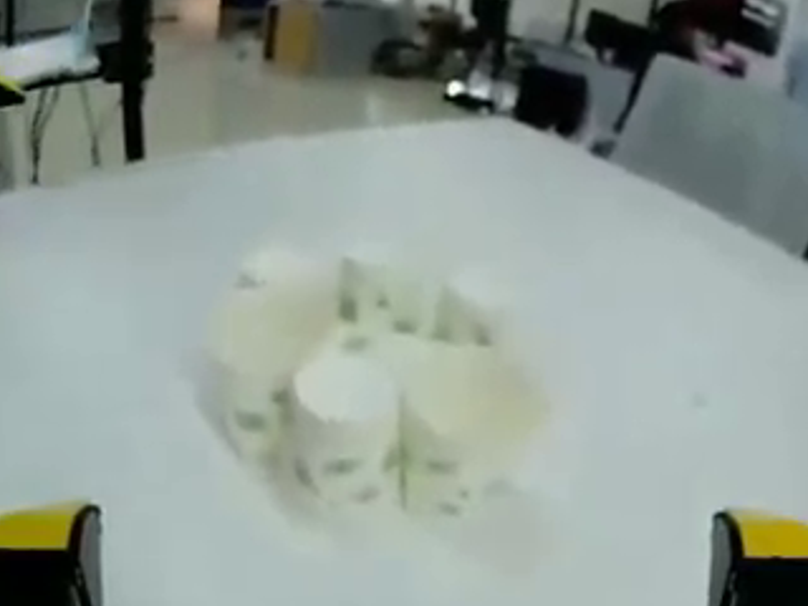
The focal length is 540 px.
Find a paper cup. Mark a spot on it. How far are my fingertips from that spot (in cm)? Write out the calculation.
Where the fingertips would meet: at (445, 499), depth ≈ 12.8 cm
Paper cup: at (342, 397), depth ≈ 25.1 cm
Forward = object depth − fingertip depth = 25.1 − 12.8 = 12.3 cm
Right of the fingertips ≈ -3.9 cm
Down from the fingertips ≈ 0.0 cm
Total distance = √(forward² + right² + down²) = √(12.3² + (-3.9)² + 0.0²) = 12.9 cm
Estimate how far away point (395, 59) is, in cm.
502.7
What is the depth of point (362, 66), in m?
4.939
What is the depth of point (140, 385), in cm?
34.2
